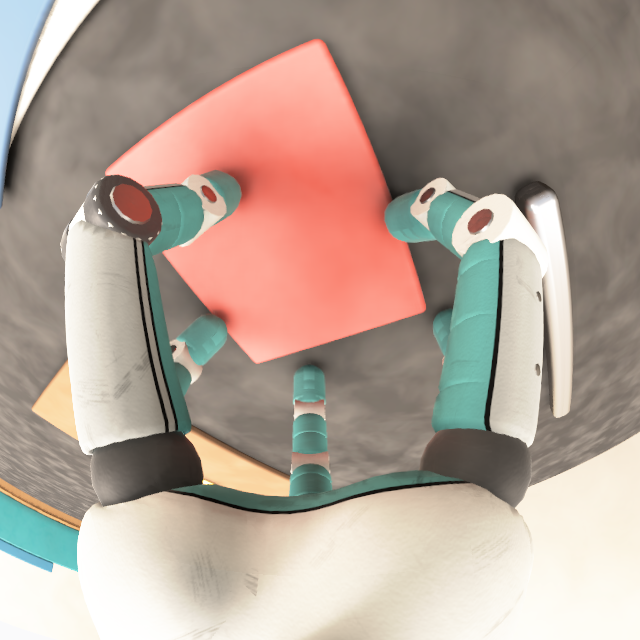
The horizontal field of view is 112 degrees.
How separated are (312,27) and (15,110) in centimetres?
12.6

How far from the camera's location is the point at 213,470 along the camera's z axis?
299 millimetres

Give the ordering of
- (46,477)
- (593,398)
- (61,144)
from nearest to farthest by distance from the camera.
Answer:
1. (61,144)
2. (593,398)
3. (46,477)

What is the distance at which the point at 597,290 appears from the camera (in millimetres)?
151

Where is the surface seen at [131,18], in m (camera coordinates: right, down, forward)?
(-0.068, -0.109, 0.068)

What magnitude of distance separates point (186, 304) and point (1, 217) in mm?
129

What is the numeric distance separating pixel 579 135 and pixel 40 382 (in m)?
0.42

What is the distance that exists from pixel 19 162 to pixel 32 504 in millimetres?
1637

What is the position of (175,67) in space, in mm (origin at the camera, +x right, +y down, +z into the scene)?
(-52, -91, 85)

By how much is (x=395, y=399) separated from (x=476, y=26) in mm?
216

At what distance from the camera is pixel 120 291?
0.05 m

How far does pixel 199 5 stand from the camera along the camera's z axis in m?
0.07

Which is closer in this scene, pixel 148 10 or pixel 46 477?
pixel 148 10

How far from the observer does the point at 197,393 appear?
0.22m

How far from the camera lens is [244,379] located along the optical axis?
20.3 cm

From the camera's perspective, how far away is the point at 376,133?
0.10m

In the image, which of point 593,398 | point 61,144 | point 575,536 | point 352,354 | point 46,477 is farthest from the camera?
point 575,536

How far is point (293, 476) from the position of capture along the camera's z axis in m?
0.14

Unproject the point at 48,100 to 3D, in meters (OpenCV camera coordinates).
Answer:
(-0.116, -0.094, 0.082)

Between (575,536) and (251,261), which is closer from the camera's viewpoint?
(251,261)

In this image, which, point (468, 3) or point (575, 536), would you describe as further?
point (575, 536)

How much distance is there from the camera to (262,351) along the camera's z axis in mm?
176

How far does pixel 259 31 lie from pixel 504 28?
0.09m
